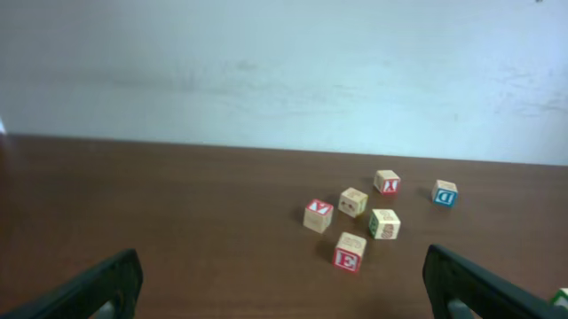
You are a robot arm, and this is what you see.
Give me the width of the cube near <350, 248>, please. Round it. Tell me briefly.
It measures about 3 cm.
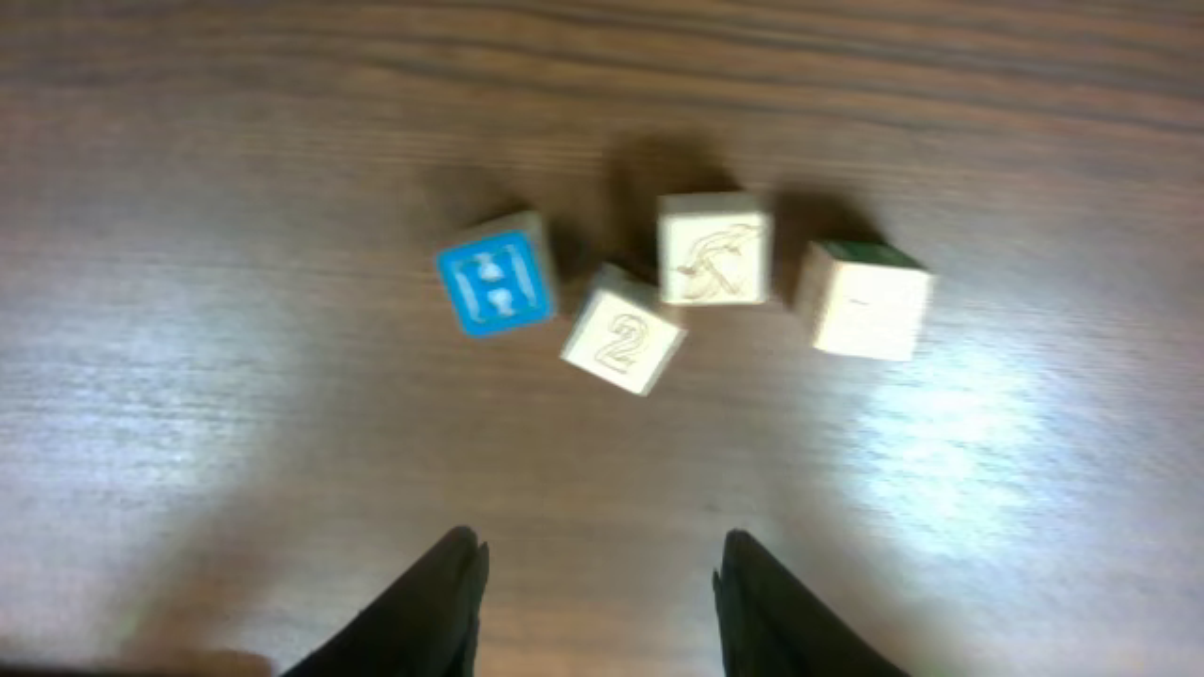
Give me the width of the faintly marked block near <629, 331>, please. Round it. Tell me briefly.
It measures about 3 cm.
